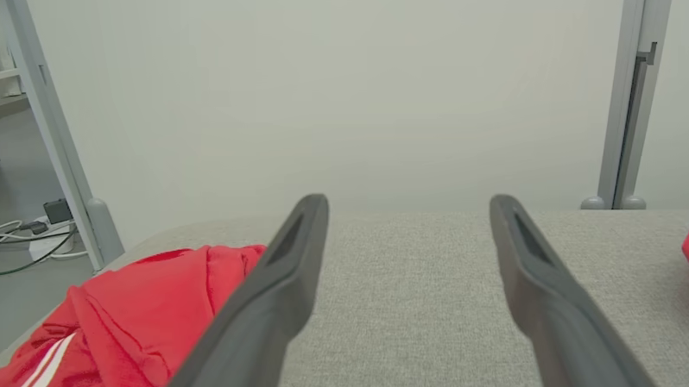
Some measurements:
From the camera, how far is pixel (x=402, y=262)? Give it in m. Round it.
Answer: ~0.37 m
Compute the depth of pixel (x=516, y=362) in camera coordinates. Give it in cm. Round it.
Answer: ~25 cm
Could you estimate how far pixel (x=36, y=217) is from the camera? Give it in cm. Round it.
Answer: ~147 cm
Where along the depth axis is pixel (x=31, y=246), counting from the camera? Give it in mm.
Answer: ~1282 mm
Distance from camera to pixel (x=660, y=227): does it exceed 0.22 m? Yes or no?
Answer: yes
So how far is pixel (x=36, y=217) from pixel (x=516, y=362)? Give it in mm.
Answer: ~1618 mm
